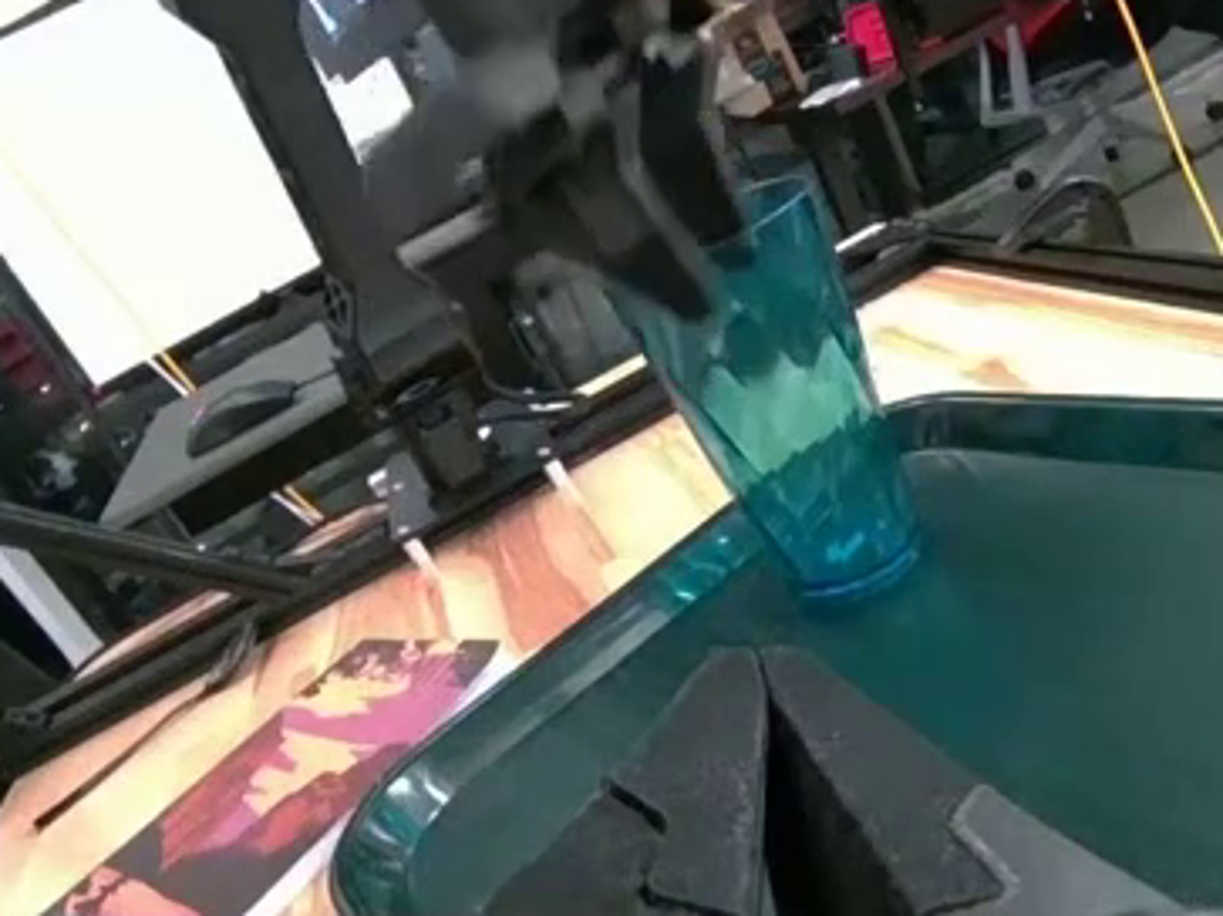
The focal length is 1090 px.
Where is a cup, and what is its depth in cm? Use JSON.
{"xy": [759, 365], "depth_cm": 39.3}
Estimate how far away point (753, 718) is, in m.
0.085
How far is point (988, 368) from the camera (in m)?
0.584
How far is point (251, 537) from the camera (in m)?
1.032
